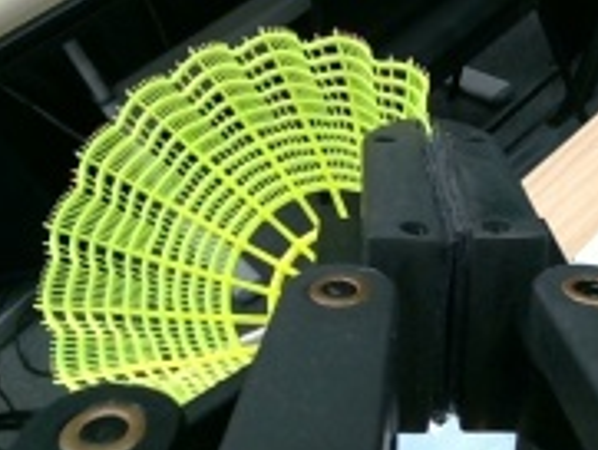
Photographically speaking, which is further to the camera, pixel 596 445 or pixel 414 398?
pixel 414 398

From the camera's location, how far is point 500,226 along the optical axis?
0.086m

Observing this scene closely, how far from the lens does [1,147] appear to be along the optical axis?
1.495 m

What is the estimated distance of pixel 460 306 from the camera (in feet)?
0.285

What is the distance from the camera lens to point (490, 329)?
8.5 centimetres

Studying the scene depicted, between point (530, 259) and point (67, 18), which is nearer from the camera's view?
point (530, 259)

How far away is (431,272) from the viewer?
8.5cm

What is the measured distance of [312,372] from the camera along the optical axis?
0.065 m

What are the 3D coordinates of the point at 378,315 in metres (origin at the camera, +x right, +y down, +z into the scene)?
(0.008, 0.009, 0.072)

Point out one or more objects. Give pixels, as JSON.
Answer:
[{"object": "yellow shuttlecock", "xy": [206, 216]}]

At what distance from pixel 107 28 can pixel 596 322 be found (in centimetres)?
159.3

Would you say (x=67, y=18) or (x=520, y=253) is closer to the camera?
(x=520, y=253)

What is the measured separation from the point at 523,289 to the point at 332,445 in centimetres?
3.7

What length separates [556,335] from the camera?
0.223ft

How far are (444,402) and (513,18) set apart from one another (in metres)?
1.227

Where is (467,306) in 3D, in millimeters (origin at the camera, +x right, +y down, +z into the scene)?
(20, 10, 85)

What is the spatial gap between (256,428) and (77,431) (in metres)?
0.016

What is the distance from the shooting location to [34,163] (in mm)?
1571
